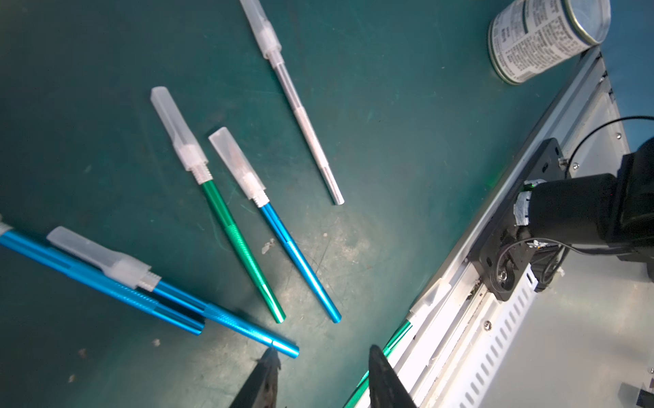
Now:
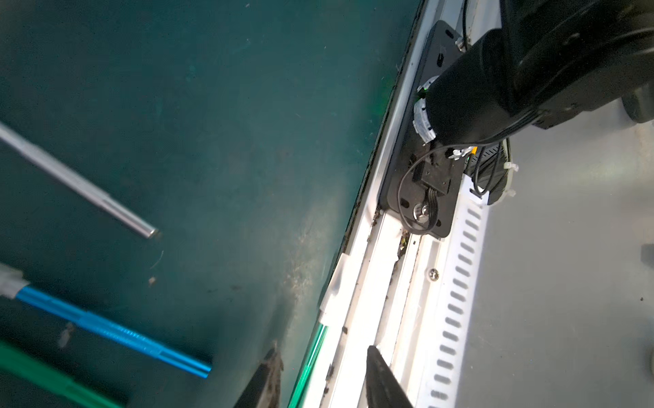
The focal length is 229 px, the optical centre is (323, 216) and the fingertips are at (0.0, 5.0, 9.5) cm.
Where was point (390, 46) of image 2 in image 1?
[513, 139]
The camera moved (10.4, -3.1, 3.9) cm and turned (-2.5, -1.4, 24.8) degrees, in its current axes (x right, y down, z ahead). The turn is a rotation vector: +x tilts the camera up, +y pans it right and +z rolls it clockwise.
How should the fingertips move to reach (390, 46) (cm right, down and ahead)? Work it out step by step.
In image 1: (513, 139)
Lens distortion: small
With the camera's turn undone = (513, 139) rotated by (2.5, 1.4, -24.8) degrees = (473, 49)
Disparity in x = 473 - 390 = 83 px
Pixels from centre = 473 - 323 = 150 px
Depth = (focal length * move right - pixels from centre * move ahead) / disparity = (229 * 10.4 - 150 * 3.9) / 83 = (2381.6 - 585) / 83 = 1796.6 / 83 = 21.6 cm
Right of the camera ~ 6.4 cm
Down from the camera ~ -15.0 cm
Offset = (right, down, depth) - fingertips = (6.4, -15.0, 21.6) - (0.0, 5.0, 9.5) = (6.4, -20.0, 12.1) cm
Would closing now pinch that exact spot? no
